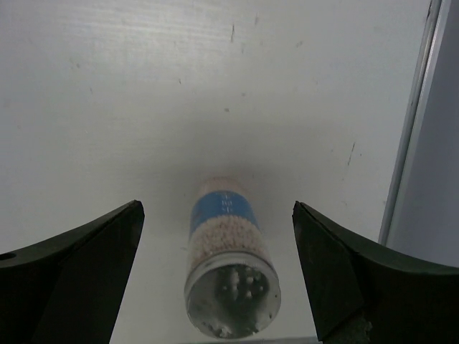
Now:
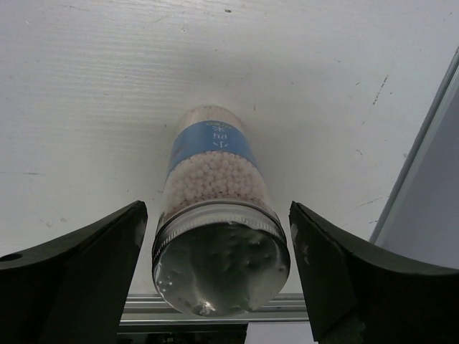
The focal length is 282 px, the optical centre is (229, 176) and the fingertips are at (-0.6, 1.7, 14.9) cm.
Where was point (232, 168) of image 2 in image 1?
[236, 226]
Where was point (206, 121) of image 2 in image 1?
[215, 191]
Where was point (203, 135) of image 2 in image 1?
[214, 203]
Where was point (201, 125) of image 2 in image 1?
[212, 195]
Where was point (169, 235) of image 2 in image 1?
[195, 277]
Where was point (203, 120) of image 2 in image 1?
[213, 190]
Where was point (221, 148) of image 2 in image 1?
[228, 212]
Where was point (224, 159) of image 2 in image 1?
[230, 220]
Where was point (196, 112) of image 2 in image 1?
[208, 183]
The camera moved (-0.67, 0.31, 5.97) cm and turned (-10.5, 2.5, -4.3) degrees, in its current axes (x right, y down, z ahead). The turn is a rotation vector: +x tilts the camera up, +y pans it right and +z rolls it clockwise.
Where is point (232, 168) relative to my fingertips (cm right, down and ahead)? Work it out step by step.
In image 1: (236, 226)
Lens distortion: small
With the camera's turn undone = (236, 226) rotated by (10.5, -2.5, 4.3) degrees = (222, 174)
Parallax in x = 222 - 232 = -10 px
Pixels from centre = 222 - 229 = -7 px
Depth = (focal length · move right - pixels from centre · move ahead) / parallax = (282 · (-0.67) - (-7) · 5.97) / (-10) = (-188.94 - (-41.79)) / (-10) = -147.15 / (-10) = 14.7 cm
Right of the camera = (x - centre x) · depth / focal length = (232 - 229) · 14.7 / 282 = 0.2 cm
Down from the camera = (y - centre y) · depth / focal length = (168 - 176) · 14.7 / 282 = -0.4 cm
Offset = (right, down, depth) - fingertips = (0.2, -0.4, 14.7) - (-0.6, 1.7, 14.9) = (0.8, -2.1, -0.2) cm
Between the fingers? maybe
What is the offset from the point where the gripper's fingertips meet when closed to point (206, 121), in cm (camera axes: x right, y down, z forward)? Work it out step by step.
In image 1: (215, 191)
Lens distortion: small
With the camera's turn undone = (215, 191) rotated by (10.5, -2.5, 4.3) degrees = (203, 138)
Parallax in y = 138 - 121 = 17 px
Pixels from centre = 138 - 176 = -38 px
Depth = (focal length · move down - pixels from centre · move ahead) / parallax = (282 · 0.31 - (-38) · 5.97) / 17 = (87.42 - (-226.86)) / 17 = 314.28 / 17 = 18.5 cm
Right of the camera = (x - centre x) · depth / focal length = (206 - 229) · 18.5 / 282 = -1.5 cm
Down from the camera = (y - centre y) · depth / focal length = (121 - 176) · 18.5 / 282 = -3.6 cm
Offset = (right, down, depth) - fingertips = (-1.5, -3.6, 18.5) - (-0.6, 1.7, 14.9) = (-0.9, -5.3, 3.6) cm
Between the fingers? no
